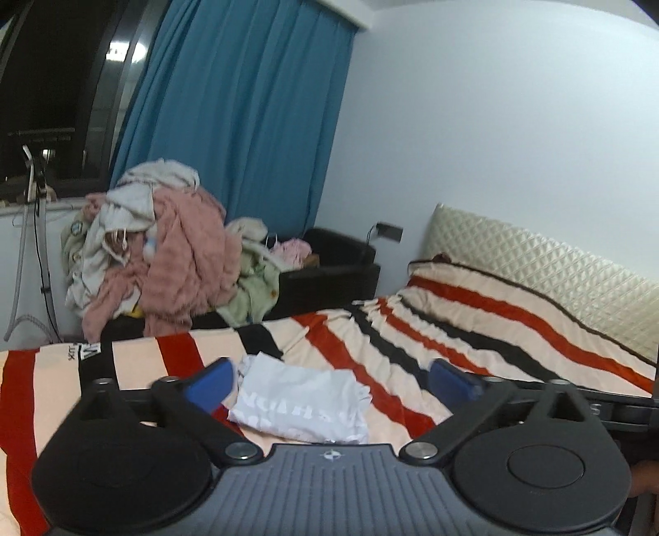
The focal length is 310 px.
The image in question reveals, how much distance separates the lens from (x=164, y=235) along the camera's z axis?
1.091m

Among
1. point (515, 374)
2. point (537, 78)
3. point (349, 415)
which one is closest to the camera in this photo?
point (349, 415)

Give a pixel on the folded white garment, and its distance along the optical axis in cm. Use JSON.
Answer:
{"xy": [303, 406], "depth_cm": 56.5}

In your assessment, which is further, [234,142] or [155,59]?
[234,142]

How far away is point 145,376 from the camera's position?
546mm

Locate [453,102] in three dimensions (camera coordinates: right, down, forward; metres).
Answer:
(0.709, -1.082, 1.461)

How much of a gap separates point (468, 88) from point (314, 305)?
153.8cm

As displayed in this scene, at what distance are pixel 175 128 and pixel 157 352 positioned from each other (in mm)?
1346

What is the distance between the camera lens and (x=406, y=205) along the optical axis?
5.830ft

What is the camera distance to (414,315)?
49.31 inches

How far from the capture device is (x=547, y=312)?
1076 millimetres

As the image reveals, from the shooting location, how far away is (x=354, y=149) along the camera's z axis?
200.0 centimetres

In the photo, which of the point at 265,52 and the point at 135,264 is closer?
the point at 135,264

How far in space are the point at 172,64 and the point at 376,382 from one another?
1.822 meters

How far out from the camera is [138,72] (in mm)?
1182

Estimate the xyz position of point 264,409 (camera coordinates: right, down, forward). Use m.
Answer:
(-0.129, 0.233, 0.552)

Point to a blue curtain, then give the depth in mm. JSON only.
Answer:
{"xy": [247, 124], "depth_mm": 1639}

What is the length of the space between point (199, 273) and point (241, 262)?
0.282 meters

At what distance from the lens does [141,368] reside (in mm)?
560

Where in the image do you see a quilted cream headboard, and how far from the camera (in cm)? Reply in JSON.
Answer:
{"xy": [556, 272], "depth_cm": 116.1}
